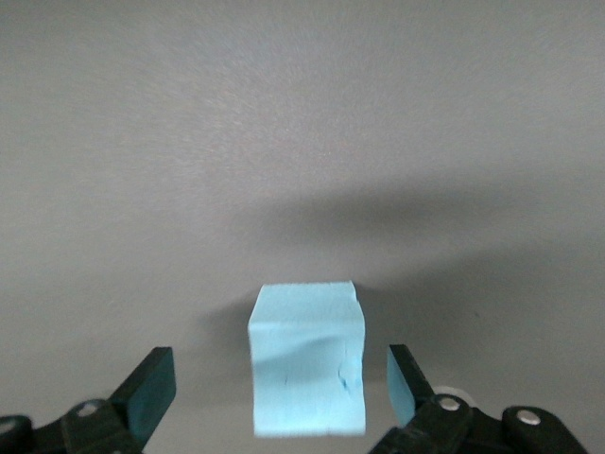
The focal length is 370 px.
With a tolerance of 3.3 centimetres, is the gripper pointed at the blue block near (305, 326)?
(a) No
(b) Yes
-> b
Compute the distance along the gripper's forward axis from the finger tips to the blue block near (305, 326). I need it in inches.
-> 0.6 inches
